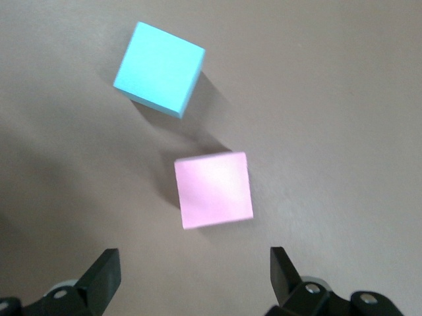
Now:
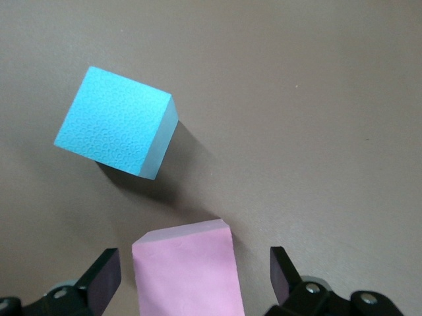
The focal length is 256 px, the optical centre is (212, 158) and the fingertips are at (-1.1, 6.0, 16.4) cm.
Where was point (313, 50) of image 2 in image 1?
[317, 13]
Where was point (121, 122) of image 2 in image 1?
[165, 71]
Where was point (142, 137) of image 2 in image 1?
[180, 85]
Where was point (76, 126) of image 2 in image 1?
[130, 72]
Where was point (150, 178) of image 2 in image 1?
[180, 117]
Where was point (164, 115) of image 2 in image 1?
[197, 67]
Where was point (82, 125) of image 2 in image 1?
[134, 71]
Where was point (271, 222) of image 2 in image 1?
[271, 155]
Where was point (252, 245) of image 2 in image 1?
[255, 172]
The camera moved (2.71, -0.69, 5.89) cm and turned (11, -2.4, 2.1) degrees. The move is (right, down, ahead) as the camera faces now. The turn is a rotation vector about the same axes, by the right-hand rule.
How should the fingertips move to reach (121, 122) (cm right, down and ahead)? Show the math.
Match in image 1: (165, 71)
Lens distortion: small
With the camera's turn undone = (165, 71) rotated by (-11, 2.4, -2.1) degrees = (176, 125)
Parallax in x = 176 - 121 = 55 px
Pixels from centre = 176 - 212 = -36 px
Depth = (focal length * move right - pixels from centre * move ahead) / parallax = (256 * 2.71 - (-36) * 5.89) / 55 = (693.76 - (-212.04)) / 55 = 905.8 / 55 = 16.5 cm
Right of the camera = (x - centre x) * depth / focal length = (121 - 212) * 16.5 / 256 = -5.9 cm
Down from the camera = (y - centre y) * depth / focal length = (122 - 158) * 16.5 / 256 = -2.3 cm
Offset = (right, down, depth) - fingertips = (-5.9, -2.3, 16.5) - (-1.1, 6.0, 16.4) = (-4.8, -8.3, 0.1) cm
Between the fingers? no
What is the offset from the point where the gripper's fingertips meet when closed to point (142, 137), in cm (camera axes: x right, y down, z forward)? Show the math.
Match in image 1: (180, 85)
Lens distortion: small
With the camera's turn undone = (180, 85) rotated by (-11, 2.4, -2.1) degrees = (190, 137)
Parallax in x = 190 - 142 = 48 px
Pixels from centre = 190 - 212 = -22 px
Depth = (focal length * move right - pixels from centre * move ahead) / parallax = (256 * 2.71 - (-22) * 5.89) / 48 = (693.76 - (-129.58)) / 48 = 823.34 / 48 = 17.2 cm
Right of the camera = (x - centre x) * depth / focal length = (142 - 212) * 17.2 / 256 = -4.7 cm
Down from the camera = (y - centre y) * depth / focal length = (137 - 158) * 17.2 / 256 = -1.4 cm
Offset = (right, down, depth) - fingertips = (-4.7, -1.4, 17.2) - (-1.1, 6.0, 16.4) = (-3.6, -7.4, 0.8) cm
Between the fingers? no
